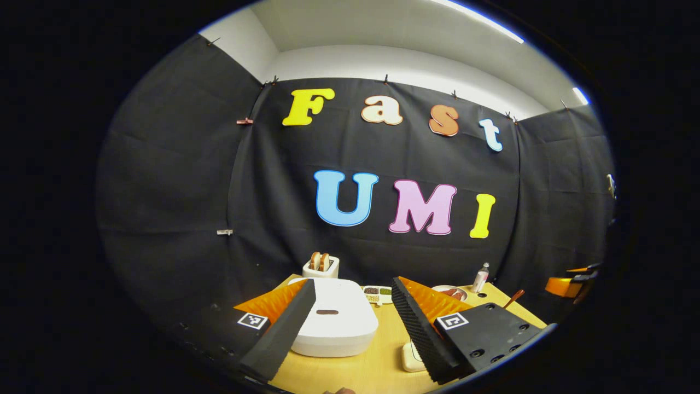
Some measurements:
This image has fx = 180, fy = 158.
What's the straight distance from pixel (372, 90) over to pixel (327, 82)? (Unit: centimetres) 32.6 cm.
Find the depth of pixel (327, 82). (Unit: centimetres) 93.7 cm.
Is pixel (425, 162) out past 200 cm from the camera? Nope.
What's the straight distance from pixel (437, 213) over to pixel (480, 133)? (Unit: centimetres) 68.6 cm.
